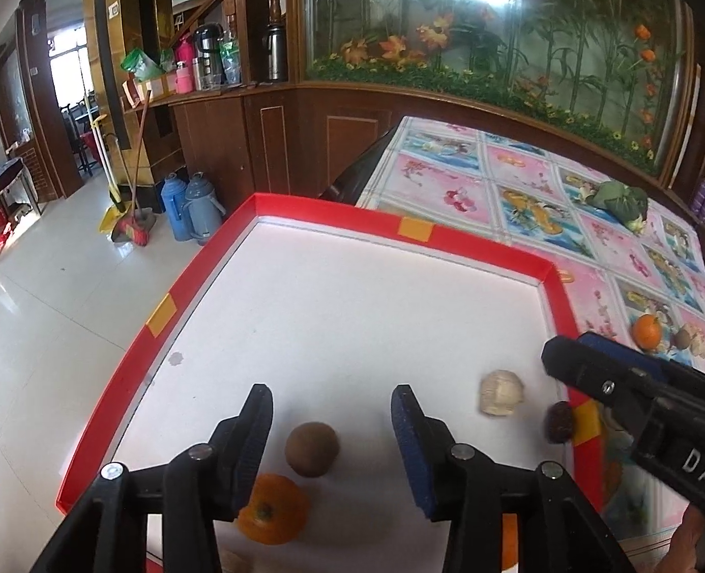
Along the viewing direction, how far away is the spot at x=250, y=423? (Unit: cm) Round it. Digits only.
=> 9
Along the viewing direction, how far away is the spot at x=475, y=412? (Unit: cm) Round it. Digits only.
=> 16
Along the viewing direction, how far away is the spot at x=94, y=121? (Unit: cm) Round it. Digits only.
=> 126
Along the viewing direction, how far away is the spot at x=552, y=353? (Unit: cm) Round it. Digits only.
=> 12
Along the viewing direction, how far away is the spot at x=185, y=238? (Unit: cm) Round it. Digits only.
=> 150
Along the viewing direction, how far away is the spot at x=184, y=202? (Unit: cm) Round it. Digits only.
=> 135
